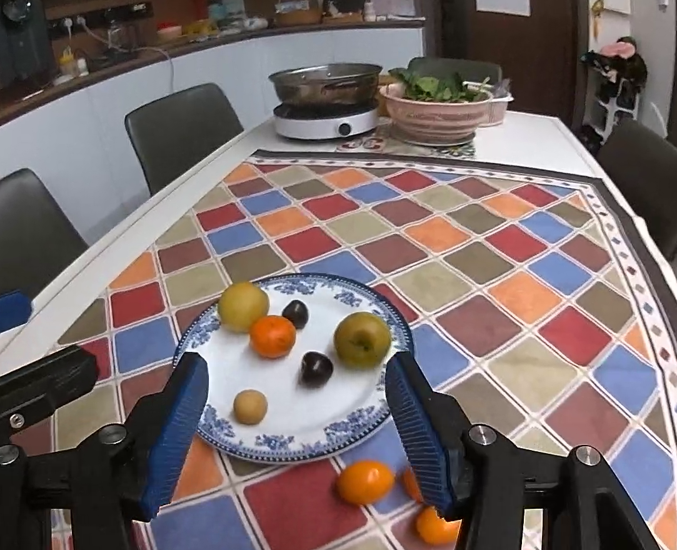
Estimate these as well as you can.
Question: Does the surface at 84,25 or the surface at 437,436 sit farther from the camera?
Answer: the surface at 84,25

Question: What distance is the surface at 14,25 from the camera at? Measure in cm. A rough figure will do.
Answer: ~76cm

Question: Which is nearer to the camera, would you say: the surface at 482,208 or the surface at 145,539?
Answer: the surface at 145,539

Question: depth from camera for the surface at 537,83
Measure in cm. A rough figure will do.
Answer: ~190cm

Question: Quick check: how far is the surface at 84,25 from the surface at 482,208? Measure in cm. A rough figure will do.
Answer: ~164cm

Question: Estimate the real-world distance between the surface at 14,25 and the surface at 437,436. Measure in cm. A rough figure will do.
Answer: ~159cm

